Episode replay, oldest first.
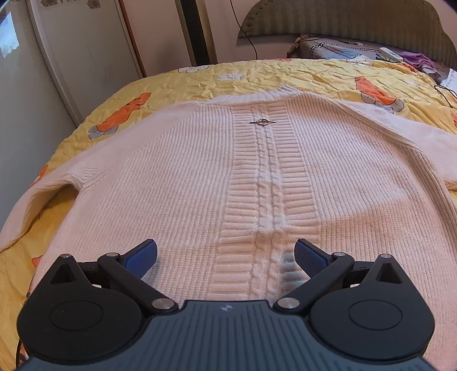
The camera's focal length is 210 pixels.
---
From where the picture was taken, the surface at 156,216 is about 0.207 metres away.
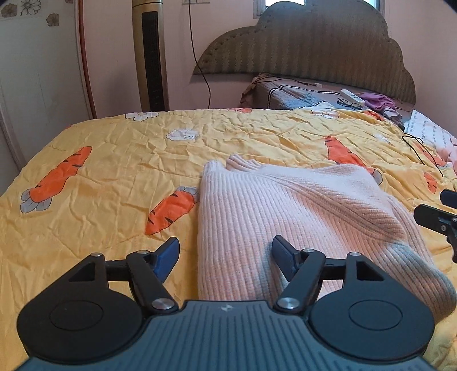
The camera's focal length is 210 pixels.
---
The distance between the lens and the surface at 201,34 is 1.025 metres.
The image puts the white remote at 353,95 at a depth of 0.944 metres.
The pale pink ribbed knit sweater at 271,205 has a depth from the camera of 0.191 metres.
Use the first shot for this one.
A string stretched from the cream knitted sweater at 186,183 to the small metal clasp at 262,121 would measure 0.152 metres.
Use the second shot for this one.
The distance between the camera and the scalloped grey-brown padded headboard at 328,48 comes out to 1.106 metres.
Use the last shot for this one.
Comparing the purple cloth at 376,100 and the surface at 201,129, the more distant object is the purple cloth at 376,100.
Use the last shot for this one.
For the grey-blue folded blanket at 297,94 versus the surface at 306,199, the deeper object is the grey-blue folded blanket at 297,94.
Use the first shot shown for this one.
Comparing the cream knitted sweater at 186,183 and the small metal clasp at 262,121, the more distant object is the small metal clasp.
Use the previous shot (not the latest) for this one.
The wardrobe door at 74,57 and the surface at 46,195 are 0.886 metres apart.
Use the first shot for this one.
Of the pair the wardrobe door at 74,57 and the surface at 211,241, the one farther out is the wardrobe door at 74,57.
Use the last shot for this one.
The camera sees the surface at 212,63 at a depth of 1.135 metres.
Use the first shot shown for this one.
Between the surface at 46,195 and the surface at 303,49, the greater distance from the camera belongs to the surface at 303,49.
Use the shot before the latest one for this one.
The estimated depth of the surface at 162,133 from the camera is 0.307 metres.
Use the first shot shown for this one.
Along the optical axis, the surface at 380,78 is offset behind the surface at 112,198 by 0.190 metres.
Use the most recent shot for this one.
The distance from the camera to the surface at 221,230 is 0.176 metres.
